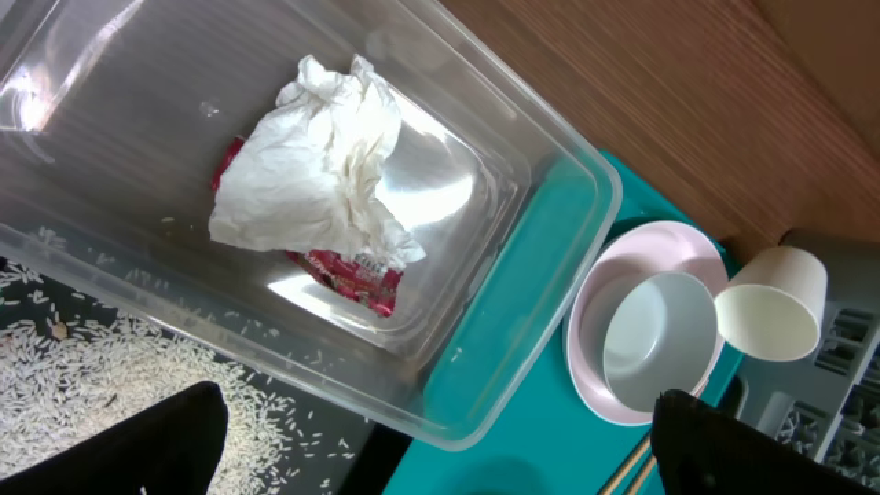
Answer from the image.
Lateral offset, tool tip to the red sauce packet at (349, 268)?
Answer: 5.6cm left.
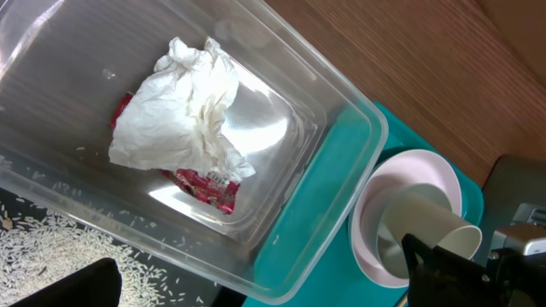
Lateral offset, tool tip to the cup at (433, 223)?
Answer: 16.7cm right.
